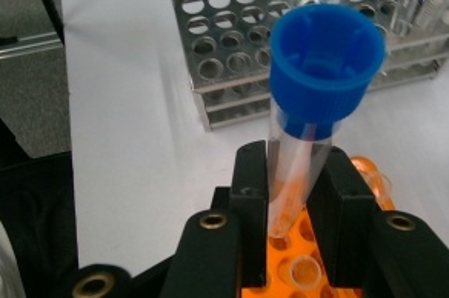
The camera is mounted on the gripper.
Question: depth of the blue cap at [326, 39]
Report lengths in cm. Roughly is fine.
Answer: 5 centimetres.

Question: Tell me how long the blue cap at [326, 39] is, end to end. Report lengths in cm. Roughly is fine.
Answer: 2 centimetres.

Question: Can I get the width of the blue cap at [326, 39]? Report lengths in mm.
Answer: 15 millimetres.

